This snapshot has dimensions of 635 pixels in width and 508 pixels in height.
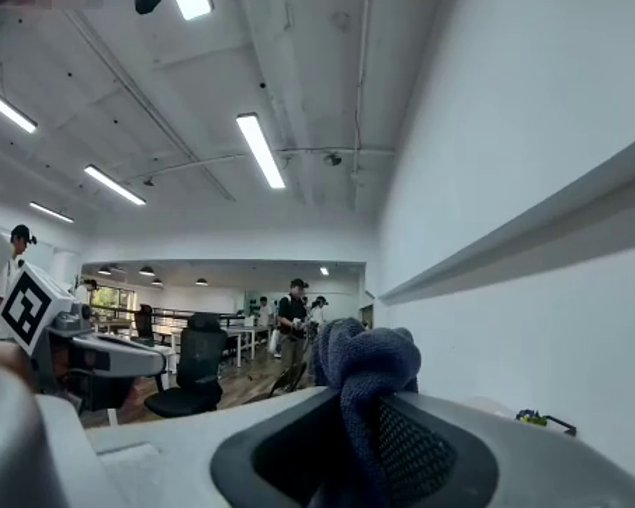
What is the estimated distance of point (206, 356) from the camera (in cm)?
171.7

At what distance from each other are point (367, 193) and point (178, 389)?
3.39 meters

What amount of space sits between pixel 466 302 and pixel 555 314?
0.58 meters

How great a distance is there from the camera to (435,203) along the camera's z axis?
3.658 ft

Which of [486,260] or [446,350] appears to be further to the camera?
[446,350]

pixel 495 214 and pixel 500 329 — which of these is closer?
pixel 495 214

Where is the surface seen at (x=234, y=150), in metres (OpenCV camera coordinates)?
(-1.142, -1.397, 2.785)

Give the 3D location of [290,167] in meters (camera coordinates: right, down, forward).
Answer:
(-0.402, -1.219, 2.990)

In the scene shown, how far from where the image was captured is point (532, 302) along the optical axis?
49.4 centimetres

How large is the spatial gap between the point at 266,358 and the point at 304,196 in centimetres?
369.0

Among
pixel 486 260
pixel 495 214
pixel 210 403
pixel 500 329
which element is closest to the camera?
pixel 495 214

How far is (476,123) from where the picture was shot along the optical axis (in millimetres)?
675

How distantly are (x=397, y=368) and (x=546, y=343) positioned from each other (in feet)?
2.60

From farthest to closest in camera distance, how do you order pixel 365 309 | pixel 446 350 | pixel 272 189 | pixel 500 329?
pixel 365 309
pixel 272 189
pixel 446 350
pixel 500 329

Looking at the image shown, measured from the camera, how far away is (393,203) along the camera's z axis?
225.7 centimetres

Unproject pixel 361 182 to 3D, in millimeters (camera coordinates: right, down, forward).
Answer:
(612, -1049, 3015)

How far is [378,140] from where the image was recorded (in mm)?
2245

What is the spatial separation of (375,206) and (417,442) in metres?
3.72

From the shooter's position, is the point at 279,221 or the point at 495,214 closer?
the point at 495,214

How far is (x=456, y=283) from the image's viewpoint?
1076mm

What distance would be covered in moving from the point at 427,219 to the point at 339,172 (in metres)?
1.98

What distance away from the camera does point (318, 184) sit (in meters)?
3.27

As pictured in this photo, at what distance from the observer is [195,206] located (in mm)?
4072
